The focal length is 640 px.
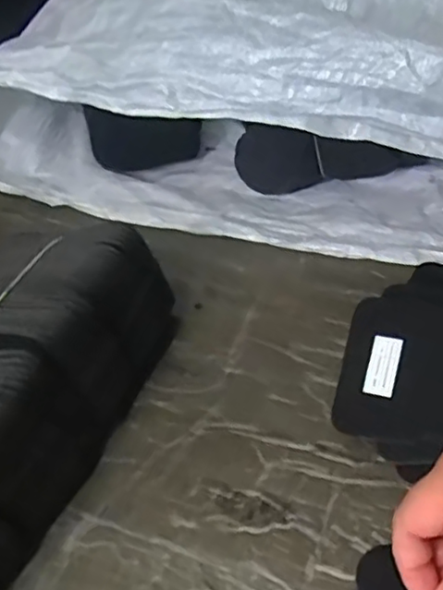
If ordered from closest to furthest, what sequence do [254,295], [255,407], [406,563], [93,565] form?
[406,563], [93,565], [255,407], [254,295]

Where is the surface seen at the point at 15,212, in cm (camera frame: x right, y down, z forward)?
(-20.5, -8.6, 68.0)

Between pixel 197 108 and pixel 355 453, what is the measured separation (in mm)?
265

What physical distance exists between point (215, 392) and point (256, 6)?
28.4cm

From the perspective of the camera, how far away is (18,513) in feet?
1.416

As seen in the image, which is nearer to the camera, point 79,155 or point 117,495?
point 117,495

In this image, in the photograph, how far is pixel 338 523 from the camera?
0.416 meters

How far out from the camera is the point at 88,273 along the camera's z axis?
46.1 centimetres

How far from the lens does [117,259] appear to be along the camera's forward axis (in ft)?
1.568

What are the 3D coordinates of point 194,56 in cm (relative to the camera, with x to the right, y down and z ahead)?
(-1.8, -16.6, 43.5)

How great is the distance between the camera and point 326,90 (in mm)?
404

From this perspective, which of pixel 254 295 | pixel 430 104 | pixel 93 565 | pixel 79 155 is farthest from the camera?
pixel 79 155

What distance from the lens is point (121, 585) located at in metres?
0.424

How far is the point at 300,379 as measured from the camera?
49.1 centimetres

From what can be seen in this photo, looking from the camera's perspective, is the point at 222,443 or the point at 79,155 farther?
the point at 79,155

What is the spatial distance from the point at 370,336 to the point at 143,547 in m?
0.200

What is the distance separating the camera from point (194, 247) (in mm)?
602

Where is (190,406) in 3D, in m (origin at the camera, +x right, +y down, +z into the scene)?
(-0.021, 0.082, 0.498)

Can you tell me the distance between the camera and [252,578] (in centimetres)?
40.9

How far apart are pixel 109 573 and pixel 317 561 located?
0.130 meters

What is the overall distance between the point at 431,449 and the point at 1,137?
54.8cm

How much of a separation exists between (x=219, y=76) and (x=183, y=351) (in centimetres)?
22.2
